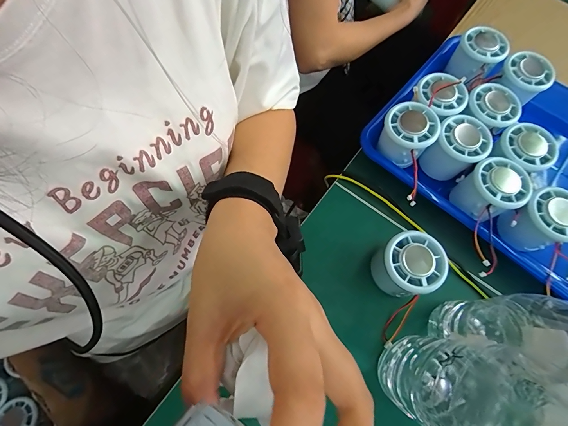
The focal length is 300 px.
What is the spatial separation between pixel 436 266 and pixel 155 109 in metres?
0.26

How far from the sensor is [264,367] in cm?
14.7

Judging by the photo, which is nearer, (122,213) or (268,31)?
(122,213)

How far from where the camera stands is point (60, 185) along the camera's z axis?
0.566 ft

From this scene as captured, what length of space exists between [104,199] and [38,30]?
95mm

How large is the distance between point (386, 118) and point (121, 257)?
289 millimetres

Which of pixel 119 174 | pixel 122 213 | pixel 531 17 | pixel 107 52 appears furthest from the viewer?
pixel 531 17

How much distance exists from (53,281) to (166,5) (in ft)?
0.60

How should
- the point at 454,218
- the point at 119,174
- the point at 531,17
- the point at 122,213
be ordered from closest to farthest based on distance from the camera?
the point at 119,174, the point at 122,213, the point at 454,218, the point at 531,17

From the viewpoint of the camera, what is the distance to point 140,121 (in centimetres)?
18.8

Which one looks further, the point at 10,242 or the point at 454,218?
the point at 454,218

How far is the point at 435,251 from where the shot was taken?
27.9cm

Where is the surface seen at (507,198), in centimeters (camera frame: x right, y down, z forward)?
(22.0, -1.4, 30.0)

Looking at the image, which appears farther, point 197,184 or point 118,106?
point 197,184

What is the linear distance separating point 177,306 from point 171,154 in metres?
0.25

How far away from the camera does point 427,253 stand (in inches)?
10.97

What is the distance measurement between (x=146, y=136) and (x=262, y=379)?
157 millimetres

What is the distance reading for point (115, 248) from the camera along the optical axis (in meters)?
0.23

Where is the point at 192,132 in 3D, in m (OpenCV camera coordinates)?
(-0.064, -0.057, 0.213)

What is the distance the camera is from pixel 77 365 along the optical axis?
44.8 centimetres

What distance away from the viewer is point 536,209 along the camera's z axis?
29.2 centimetres

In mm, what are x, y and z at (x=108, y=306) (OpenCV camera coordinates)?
(-157, 83, 272)

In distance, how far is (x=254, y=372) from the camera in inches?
5.75
